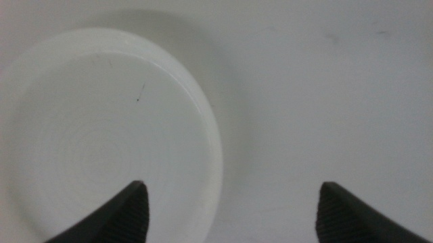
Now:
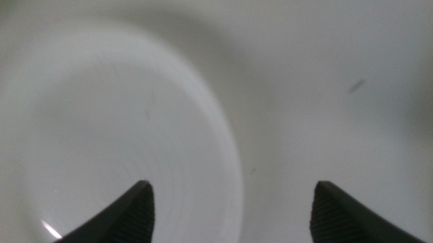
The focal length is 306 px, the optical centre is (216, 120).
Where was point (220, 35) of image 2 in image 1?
out of view
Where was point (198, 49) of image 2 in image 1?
out of view
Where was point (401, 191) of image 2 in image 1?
out of view
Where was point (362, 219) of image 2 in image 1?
on the gripper
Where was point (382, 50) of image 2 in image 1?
out of view
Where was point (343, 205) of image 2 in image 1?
on the gripper
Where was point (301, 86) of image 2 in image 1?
out of view
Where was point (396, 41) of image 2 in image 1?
out of view
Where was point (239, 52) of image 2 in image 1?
out of view
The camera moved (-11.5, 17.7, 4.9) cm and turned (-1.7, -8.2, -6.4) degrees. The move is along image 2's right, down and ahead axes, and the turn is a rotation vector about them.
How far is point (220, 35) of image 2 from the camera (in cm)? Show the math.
Match in image 1: out of view, so can't triangulate
Estimated depth ≈ 19.4 cm
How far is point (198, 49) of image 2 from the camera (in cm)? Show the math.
Match in image 1: out of view, so can't triangulate
Estimated depth ≈ 19.7 cm
